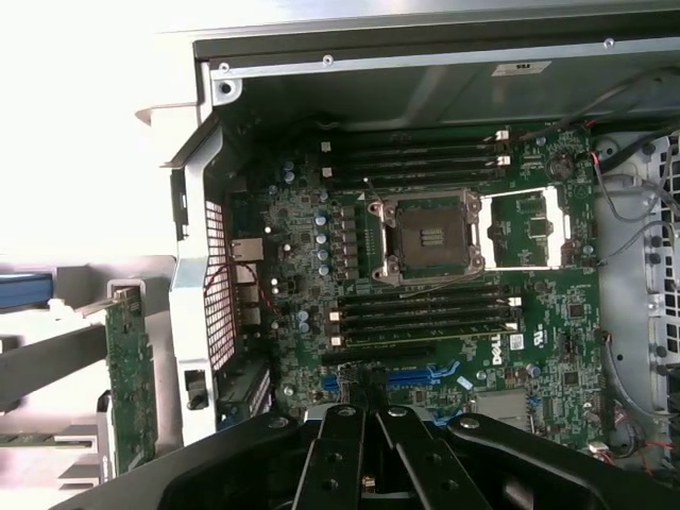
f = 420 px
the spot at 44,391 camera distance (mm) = 365
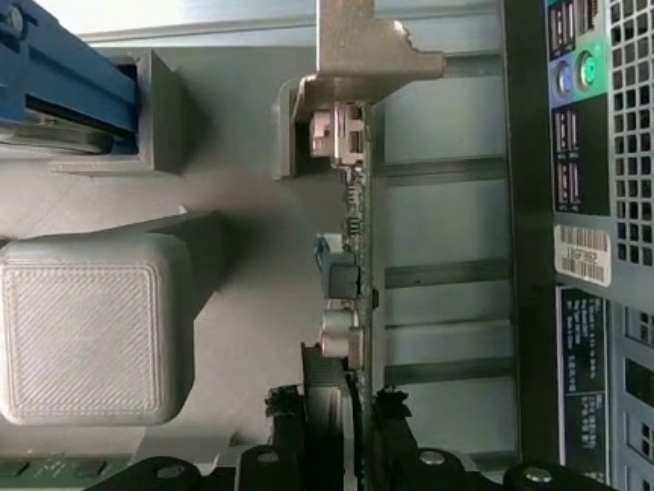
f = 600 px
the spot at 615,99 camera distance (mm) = 176
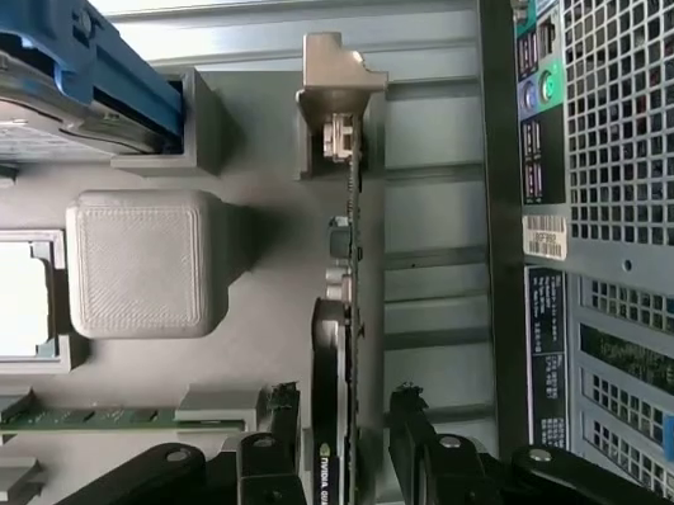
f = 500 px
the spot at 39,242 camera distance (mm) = 215
